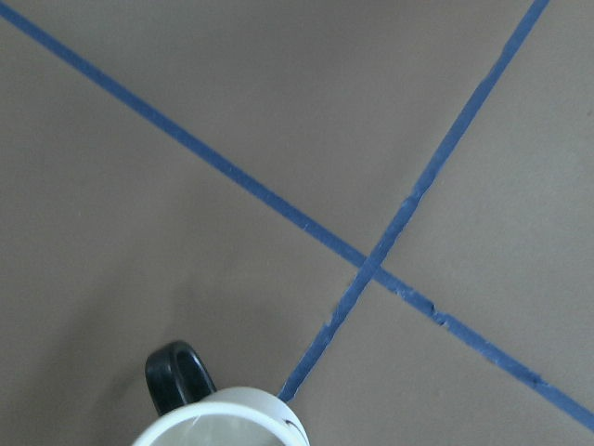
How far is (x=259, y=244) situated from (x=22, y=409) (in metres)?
0.184

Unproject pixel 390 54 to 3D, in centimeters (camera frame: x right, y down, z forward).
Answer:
(7.0, -12.8, 32.5)

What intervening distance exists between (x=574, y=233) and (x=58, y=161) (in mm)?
366

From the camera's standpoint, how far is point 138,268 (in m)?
0.293

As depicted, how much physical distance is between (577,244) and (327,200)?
173mm

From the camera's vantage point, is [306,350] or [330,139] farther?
[330,139]

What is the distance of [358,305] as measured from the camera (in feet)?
0.937

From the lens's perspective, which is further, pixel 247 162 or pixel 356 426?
pixel 247 162

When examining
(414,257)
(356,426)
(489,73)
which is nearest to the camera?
(356,426)

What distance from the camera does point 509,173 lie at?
0.304m

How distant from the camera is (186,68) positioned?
1.064 ft

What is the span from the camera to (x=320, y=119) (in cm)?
31.5

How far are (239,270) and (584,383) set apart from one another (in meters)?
0.233

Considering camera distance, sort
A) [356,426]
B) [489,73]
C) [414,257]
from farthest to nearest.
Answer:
[489,73], [414,257], [356,426]

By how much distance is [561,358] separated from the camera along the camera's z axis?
0.276 metres

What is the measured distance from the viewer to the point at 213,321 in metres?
0.285

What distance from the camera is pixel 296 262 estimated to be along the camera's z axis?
29.2 centimetres

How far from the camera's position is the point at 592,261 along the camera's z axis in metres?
0.290

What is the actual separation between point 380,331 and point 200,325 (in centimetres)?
11.8

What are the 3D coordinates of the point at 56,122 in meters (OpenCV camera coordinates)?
(-0.177, -0.076, 0.316)

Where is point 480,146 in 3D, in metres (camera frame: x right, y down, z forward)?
(0.131, -0.056, 0.308)

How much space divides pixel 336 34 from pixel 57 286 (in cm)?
27.0

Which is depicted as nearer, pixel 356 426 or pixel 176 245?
pixel 356 426
